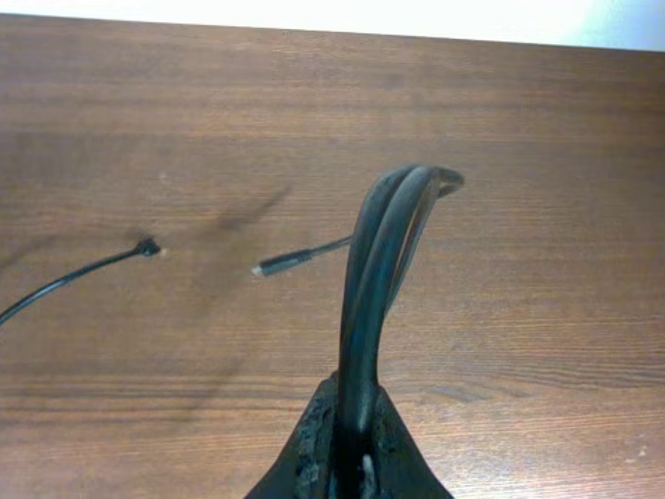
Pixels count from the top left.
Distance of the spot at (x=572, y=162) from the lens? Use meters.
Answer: 0.502 metres.
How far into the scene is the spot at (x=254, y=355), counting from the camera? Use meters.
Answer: 0.403 metres.
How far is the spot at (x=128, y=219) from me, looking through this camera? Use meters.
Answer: 0.436 metres.
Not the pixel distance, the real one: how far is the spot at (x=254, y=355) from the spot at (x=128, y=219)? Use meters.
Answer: 0.177 metres.
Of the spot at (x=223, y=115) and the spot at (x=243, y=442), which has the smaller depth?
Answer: The spot at (x=243, y=442).
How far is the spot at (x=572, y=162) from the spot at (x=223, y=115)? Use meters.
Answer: 0.395 metres.
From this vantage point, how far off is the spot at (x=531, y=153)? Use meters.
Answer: 0.501 metres.
